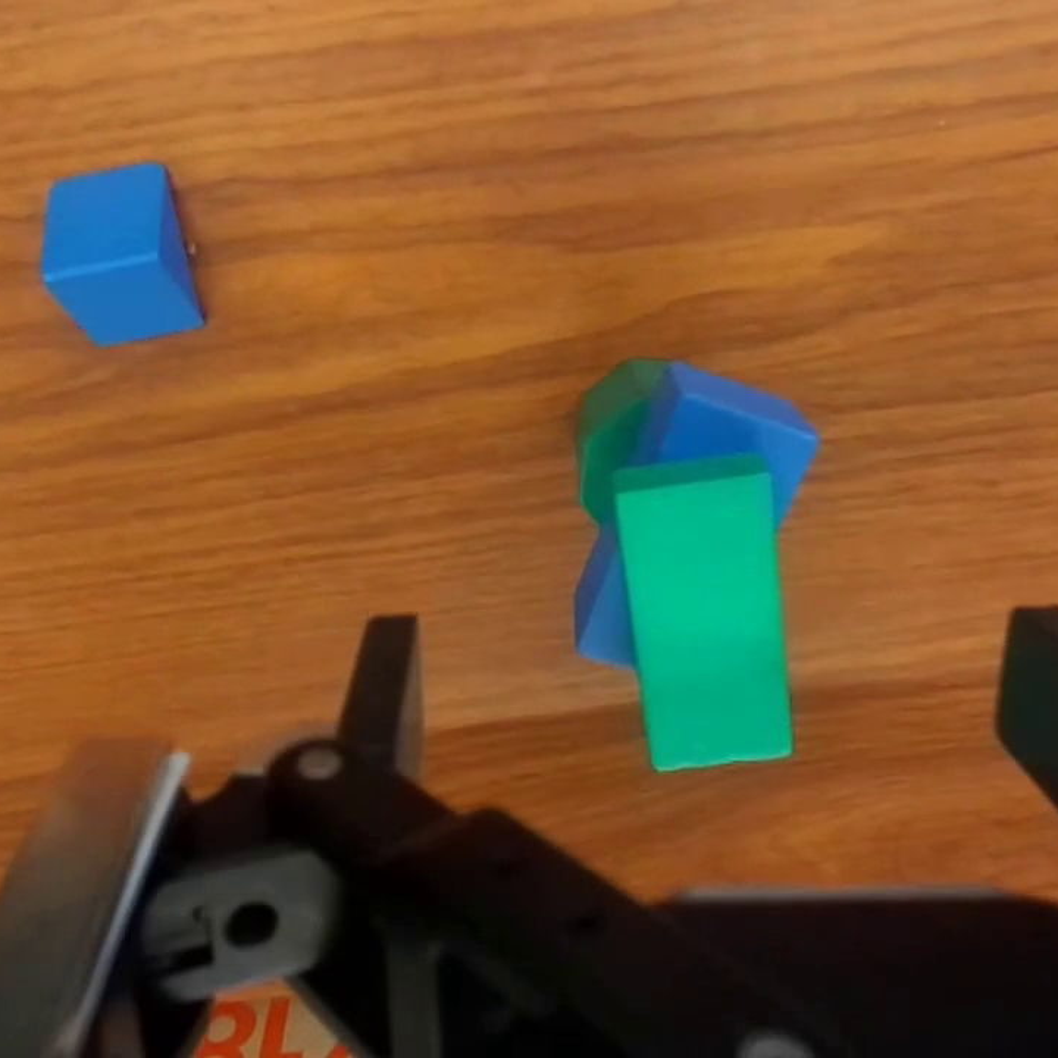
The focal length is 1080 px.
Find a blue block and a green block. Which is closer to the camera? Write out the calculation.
Blue block: at (118, 276), depth ~ 25.3 cm
Green block: at (692, 504), depth ~ 20.1 cm
Comparison: 20.1 < 25.3
Answer: green block
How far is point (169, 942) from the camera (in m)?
0.109
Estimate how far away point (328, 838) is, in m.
0.103
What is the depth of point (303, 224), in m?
0.269
